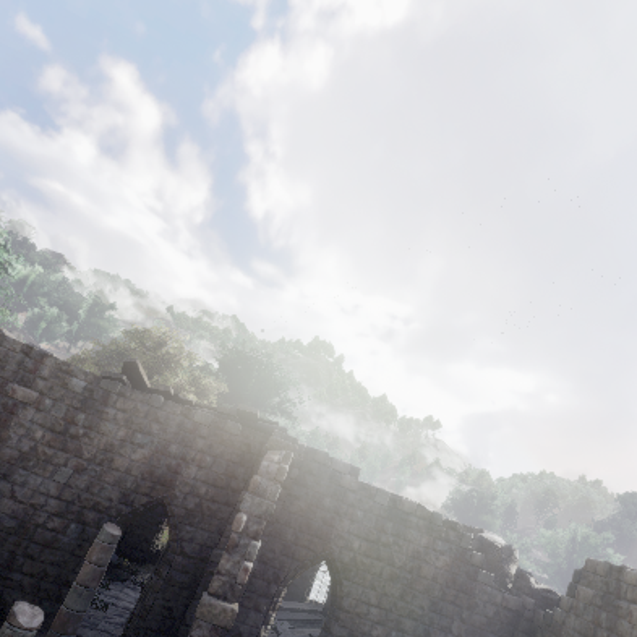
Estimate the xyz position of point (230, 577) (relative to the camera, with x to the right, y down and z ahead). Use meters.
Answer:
(-1.76, 5.45, 10.65)

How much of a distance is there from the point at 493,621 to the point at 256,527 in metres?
9.56

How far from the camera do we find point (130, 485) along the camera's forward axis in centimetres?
1575

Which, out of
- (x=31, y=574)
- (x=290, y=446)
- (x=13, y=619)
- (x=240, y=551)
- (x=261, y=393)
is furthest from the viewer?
(x=261, y=393)

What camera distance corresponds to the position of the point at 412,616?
50.2ft

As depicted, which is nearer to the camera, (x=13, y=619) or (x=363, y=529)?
(x=13, y=619)

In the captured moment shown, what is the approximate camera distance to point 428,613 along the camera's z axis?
15352mm

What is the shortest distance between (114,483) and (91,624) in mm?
4351

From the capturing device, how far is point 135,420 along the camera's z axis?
1634cm

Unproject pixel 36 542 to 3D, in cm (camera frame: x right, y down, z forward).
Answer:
(-783, 641, 1506)

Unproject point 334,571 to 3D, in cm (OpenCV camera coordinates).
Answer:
(56, 786, 1546)

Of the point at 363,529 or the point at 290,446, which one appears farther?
the point at 363,529

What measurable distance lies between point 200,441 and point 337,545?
5.36 m

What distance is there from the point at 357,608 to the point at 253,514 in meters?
6.50

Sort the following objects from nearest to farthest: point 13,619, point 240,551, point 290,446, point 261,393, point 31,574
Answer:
point 13,619 → point 240,551 → point 290,446 → point 31,574 → point 261,393

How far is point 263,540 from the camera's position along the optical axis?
15.3m

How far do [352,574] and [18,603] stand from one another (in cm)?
935

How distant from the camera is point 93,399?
16.4 m

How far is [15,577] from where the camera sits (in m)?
14.7

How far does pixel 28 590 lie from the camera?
577 inches

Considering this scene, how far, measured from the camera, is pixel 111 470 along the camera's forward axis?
15.8 metres

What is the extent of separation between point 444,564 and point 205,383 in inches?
771

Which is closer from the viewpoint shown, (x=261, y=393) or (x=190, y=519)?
(x=190, y=519)
